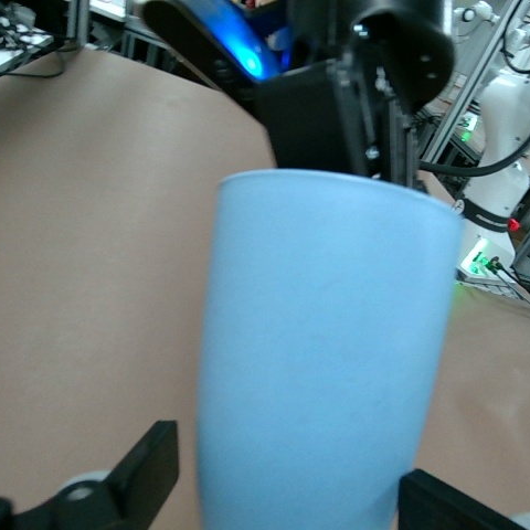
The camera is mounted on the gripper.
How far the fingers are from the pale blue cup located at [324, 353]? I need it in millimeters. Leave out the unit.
56
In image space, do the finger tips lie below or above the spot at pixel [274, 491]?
above
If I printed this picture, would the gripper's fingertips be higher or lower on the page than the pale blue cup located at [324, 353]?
lower
